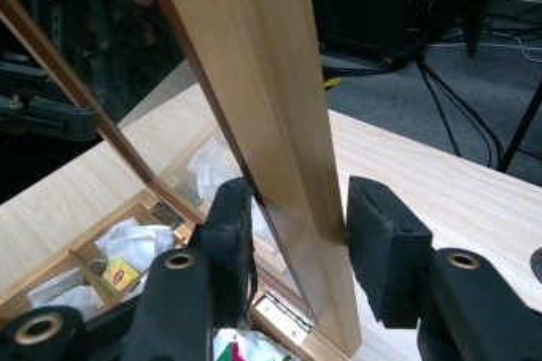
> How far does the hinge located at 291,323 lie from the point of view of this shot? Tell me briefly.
8.5 inches, roughly.
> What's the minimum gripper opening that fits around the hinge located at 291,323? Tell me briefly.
Best guess: 0.6 inches.
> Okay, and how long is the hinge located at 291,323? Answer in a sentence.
It's 1.5 inches long.
